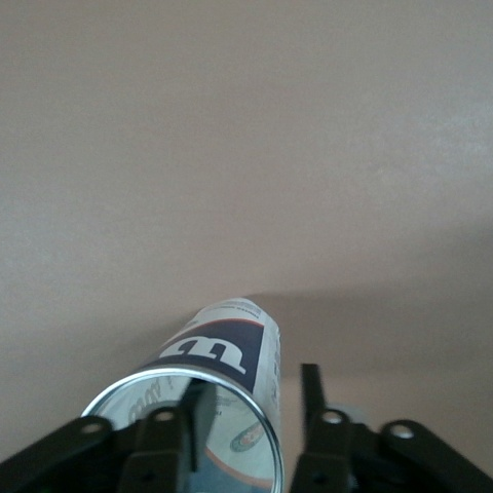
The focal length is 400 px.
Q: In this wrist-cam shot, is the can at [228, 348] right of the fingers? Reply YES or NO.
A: NO
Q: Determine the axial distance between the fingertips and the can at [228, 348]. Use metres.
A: 0.007 m
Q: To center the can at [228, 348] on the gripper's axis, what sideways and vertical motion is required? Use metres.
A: left: 0.013 m; up: 0.020 m
